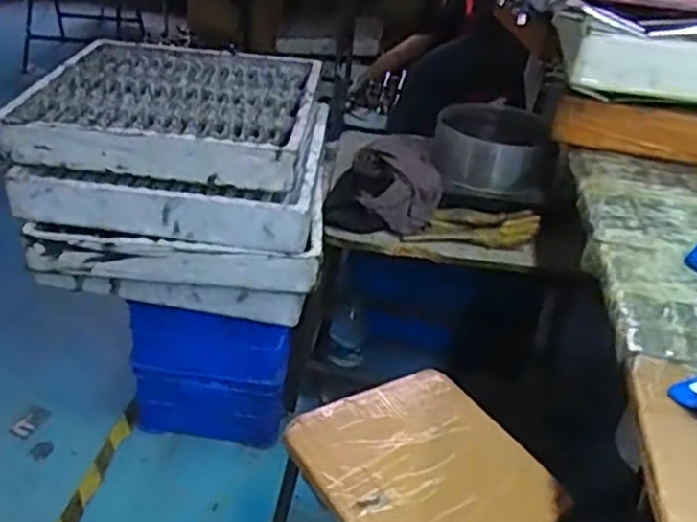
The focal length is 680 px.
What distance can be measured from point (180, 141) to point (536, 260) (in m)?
0.691

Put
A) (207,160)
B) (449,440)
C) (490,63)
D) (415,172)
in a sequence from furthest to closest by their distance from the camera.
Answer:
(490,63) > (415,172) > (207,160) > (449,440)

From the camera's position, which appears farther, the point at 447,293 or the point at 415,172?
the point at 447,293

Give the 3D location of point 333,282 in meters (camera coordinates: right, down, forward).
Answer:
(-0.041, 0.054, 1.762)

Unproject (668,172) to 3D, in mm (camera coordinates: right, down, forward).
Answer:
(530, -147, 1224)

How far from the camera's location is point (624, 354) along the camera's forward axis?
80.2 centimetres

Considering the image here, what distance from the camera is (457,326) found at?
1.643m

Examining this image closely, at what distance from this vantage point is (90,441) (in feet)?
4.867

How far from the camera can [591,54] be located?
1.148 m

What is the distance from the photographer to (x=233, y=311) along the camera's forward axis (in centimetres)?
127.3

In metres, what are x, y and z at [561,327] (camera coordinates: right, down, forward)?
(0.421, 0.133, 1.427)

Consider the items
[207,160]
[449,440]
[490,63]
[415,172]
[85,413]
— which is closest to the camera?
[449,440]

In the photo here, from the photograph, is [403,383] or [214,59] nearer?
[403,383]

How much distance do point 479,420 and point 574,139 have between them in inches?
23.95

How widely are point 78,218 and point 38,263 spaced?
5.14 inches

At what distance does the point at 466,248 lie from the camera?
1.295 m

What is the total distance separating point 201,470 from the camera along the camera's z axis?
1.442m

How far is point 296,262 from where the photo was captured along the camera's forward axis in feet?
3.933

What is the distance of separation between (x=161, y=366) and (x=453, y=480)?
799mm

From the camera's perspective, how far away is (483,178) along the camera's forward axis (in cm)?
142.2

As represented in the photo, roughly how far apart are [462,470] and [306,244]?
1.611ft

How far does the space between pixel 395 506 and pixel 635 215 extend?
0.563m

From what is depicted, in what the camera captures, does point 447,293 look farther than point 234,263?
Yes
